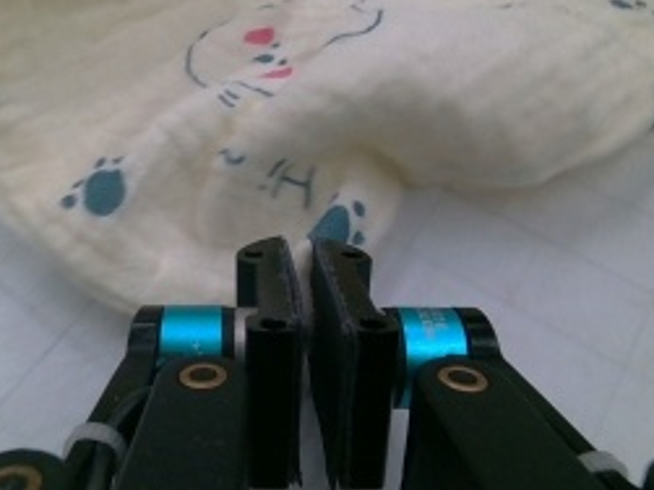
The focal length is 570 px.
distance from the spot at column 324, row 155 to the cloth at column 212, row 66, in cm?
5.2 centimetres
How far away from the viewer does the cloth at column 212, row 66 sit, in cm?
13.8 centimetres
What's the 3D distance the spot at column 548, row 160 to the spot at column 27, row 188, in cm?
10.1 centimetres
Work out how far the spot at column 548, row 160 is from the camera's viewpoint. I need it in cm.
12.0 centimetres
